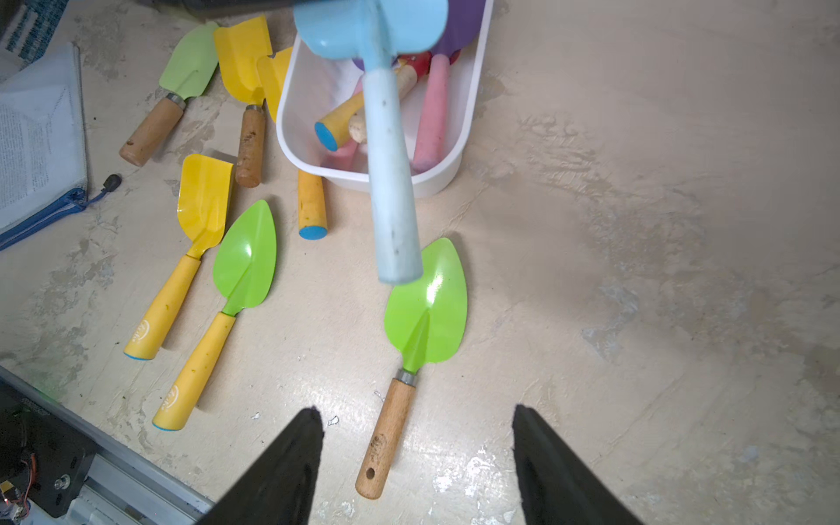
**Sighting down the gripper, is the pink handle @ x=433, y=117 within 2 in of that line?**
no

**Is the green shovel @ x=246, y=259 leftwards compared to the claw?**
yes

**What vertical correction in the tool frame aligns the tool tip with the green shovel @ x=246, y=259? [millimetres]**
It's 49 mm down in the gripper's frame.

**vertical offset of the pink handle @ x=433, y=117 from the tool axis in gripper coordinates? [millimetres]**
It's 76 mm up in the gripper's frame.

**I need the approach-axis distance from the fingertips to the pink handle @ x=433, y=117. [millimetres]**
I'd say 225 mm.

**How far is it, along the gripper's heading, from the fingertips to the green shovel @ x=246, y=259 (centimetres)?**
Close to 21.1 cm.

